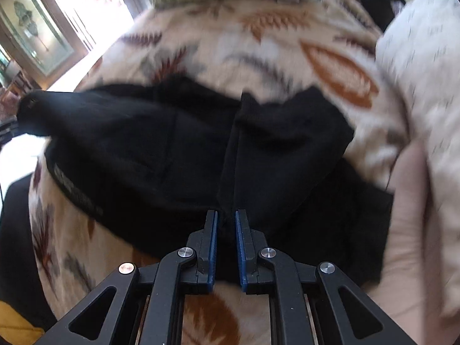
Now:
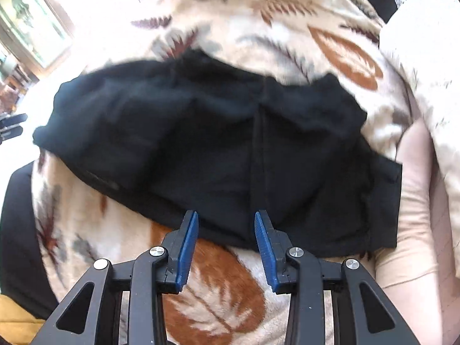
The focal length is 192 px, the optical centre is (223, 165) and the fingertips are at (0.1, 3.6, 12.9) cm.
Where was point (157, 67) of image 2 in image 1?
[142, 90]
